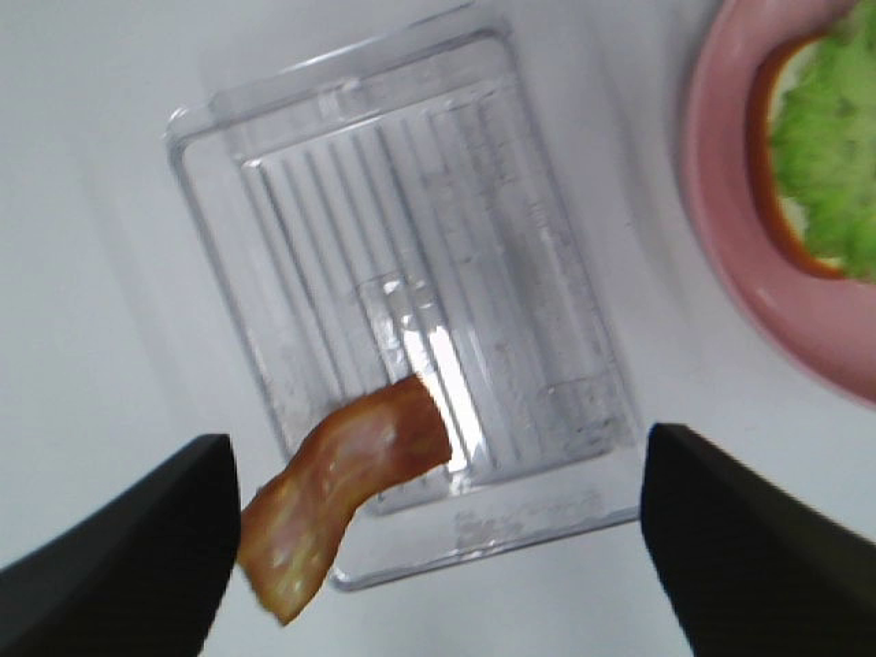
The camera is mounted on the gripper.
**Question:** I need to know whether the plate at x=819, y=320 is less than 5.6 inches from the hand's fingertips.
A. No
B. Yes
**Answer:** A

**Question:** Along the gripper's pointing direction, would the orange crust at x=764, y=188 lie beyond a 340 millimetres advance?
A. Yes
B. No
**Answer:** B

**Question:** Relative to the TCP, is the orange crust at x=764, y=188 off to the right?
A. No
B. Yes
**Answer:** B

